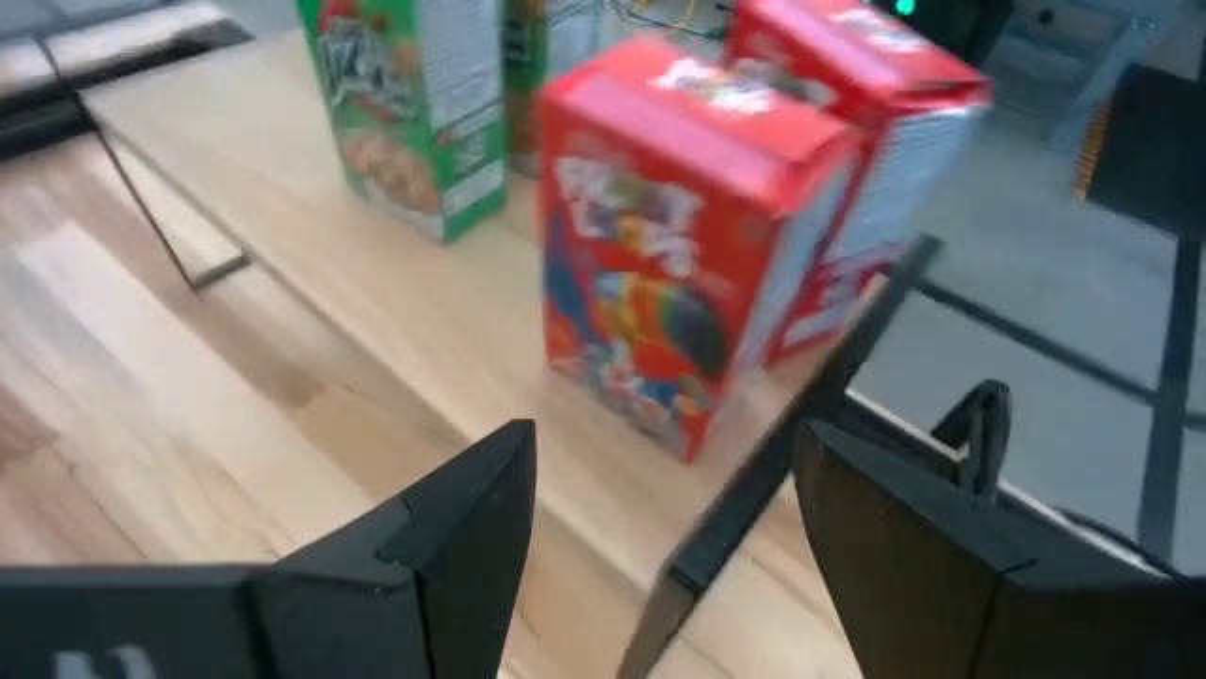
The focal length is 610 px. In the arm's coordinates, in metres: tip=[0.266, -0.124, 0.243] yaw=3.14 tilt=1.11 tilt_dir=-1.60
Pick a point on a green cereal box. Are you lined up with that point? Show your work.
Green cereal box: at (407, 53)
Where the gripper would land if it went straight down: below the picture
Offset right in the picture ~ -0.084 m
Offset up in the picture ~ 0.164 m
Picture right, in the arm's axes = (cos(yaw), sin(yaw)) = (cos(3.14), sin(3.14)) = (-1.000, 0.002)
Picture up, in the arm's axes = (-sin(yaw), cos(yaw)) = (-0.002, -1.000)
Move = offset right * picture right + offset up * picture up = -0.084 * (-1.000, 0.002) + 0.164 * (-0.002, -1.000) = (0.084, -0.164) m
New position = tip + move = (0.266, -0.124) + (0.084, -0.164) = (0.350, -0.288) m
Length of the move = sqrt(0.084**2 + (-0.164)**2) = 0.184 m
Lined up (within 0.02 m)? 0.184 >= 0.02, so no
